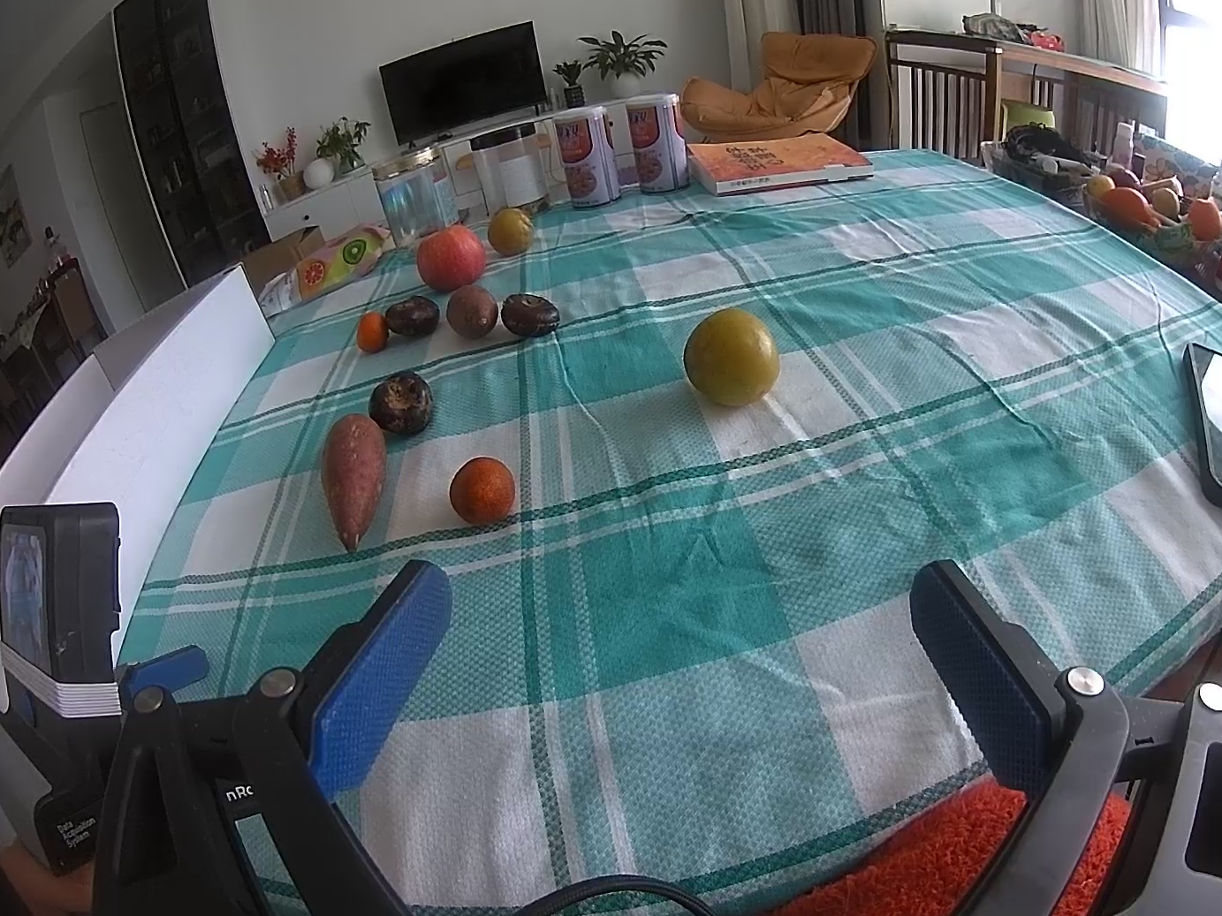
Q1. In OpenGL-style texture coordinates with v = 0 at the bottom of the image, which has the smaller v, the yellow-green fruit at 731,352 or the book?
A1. the yellow-green fruit

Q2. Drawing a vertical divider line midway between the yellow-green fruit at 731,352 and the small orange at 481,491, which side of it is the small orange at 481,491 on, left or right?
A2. left

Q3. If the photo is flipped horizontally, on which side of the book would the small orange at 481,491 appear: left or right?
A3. right

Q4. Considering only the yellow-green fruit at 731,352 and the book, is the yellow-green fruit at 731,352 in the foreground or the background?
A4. the foreground

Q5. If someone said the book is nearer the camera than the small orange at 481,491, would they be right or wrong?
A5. wrong

